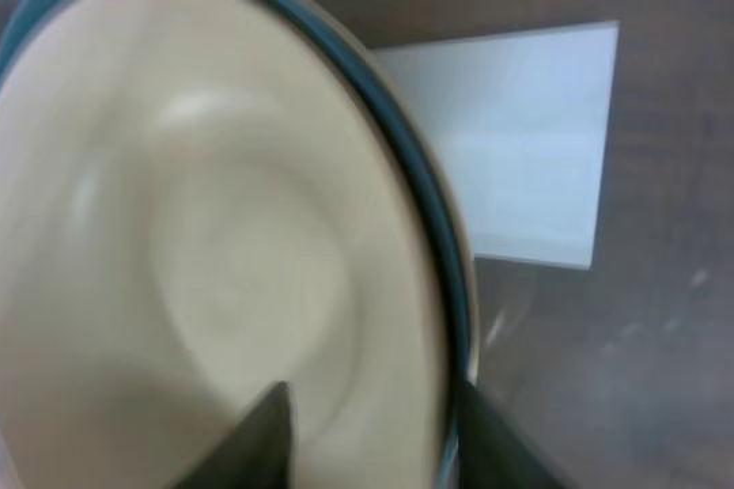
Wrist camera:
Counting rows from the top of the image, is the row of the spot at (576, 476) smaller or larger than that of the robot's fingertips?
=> larger
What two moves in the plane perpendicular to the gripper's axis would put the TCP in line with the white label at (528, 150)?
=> right: 0.055 metres / up: 0.038 metres
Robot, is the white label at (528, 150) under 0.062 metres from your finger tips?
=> no
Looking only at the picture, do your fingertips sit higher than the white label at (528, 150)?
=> no
